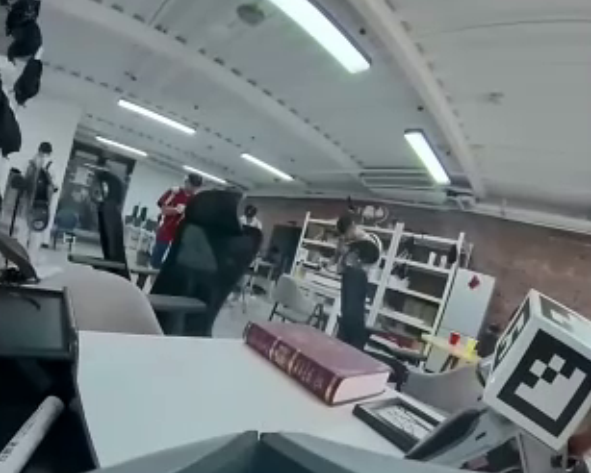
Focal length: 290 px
* **depth at the surface at (374, 216):** 477cm
* **measured depth of the surface at (191, 256):** 114cm
* **estimated 3D distance, the surface at (399, 239) to the surface at (374, 216):** 59cm
* **which farther the surface at (162, 70) or the surface at (422, 416):** the surface at (162, 70)
